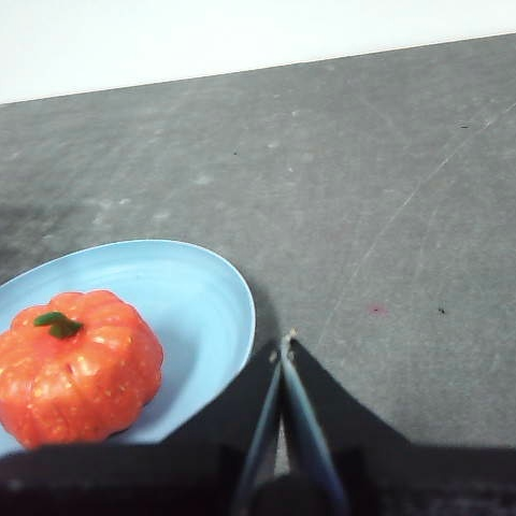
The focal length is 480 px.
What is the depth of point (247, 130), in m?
0.541
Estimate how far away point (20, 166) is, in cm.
56.2
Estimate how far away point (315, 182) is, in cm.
42.4
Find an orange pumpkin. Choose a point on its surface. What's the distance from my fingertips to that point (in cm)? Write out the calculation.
Where the fingertips would meet: pixel (282, 349), depth ≈ 13.4 cm
Orange pumpkin: pixel (72, 373), depth ≈ 21.2 cm
Ahead = object depth - fingertip depth = 21.2 - 13.4 = 7.8 cm
Right of the fingertips ≈ -9.2 cm
Down from the fingertips ≈ 2.5 cm
Distance = √(ahead² + right² + down²) = √(7.8² + (-9.2)² + 2.5²) = 12.3 cm
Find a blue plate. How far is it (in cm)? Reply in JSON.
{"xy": [184, 289], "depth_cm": 32.4}
